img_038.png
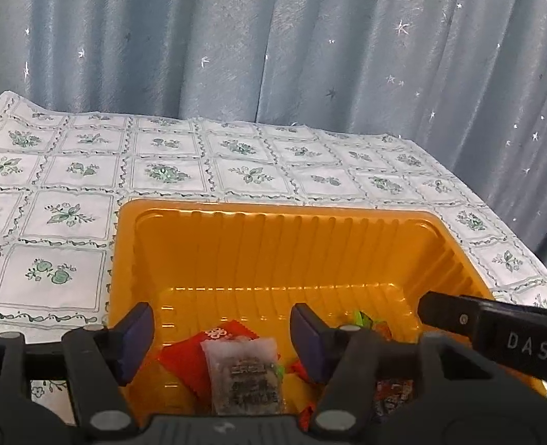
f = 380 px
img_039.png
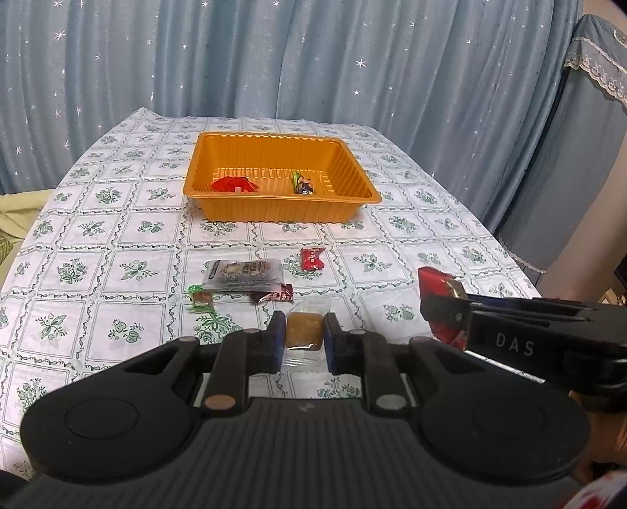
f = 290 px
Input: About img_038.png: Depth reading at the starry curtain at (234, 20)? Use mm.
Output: 530 mm
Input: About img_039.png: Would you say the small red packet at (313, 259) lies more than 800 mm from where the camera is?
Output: nope
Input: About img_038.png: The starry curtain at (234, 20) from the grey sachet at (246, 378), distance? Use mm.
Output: 516 mm
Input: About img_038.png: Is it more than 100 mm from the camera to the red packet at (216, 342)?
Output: yep
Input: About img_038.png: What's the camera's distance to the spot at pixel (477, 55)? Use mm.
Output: 746 mm
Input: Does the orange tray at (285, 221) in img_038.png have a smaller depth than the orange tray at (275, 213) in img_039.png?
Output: yep
